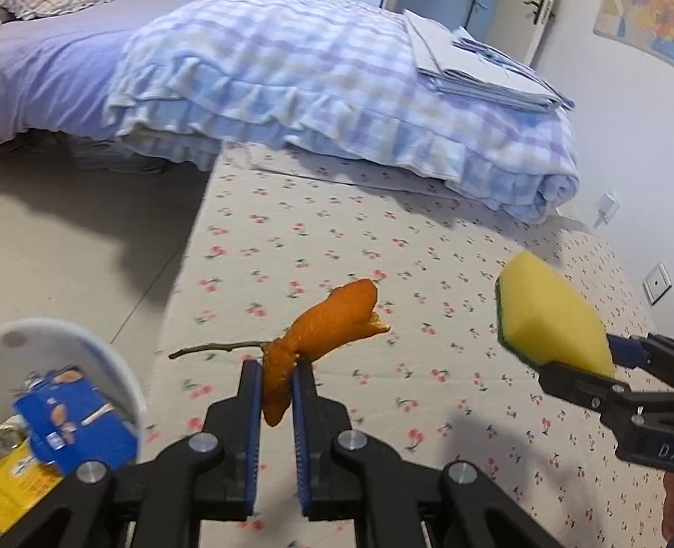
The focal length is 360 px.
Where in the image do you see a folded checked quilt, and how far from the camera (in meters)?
[350, 88], 0.405 meters

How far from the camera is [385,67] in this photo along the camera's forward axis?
409 millimetres

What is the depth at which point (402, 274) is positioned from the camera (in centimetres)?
35.4

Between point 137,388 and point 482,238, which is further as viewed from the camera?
point 482,238

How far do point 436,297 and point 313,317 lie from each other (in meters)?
0.25

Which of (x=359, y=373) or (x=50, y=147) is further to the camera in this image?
(x=50, y=147)

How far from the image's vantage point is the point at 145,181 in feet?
2.67

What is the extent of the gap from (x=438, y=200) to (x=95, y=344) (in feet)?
1.45

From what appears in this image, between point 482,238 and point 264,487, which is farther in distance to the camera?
point 482,238

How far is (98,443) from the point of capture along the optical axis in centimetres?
20.1

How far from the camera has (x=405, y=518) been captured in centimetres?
5.2

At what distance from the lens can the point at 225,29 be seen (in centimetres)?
39.1

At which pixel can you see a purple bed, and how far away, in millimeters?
(15,70), 444 millimeters

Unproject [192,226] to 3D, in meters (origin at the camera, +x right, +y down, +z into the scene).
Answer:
(-0.319, -0.109, 0.754)

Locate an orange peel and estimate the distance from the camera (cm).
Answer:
[327,329], 12.2 cm

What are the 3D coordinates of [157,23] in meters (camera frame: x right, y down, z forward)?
(-0.263, -0.403, 0.418)

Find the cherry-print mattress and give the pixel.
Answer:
(409, 394)

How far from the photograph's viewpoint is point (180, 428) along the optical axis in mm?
192

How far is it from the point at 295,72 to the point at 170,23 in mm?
219

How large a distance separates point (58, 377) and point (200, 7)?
20.50 inches

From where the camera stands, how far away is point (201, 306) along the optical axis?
0.849 ft
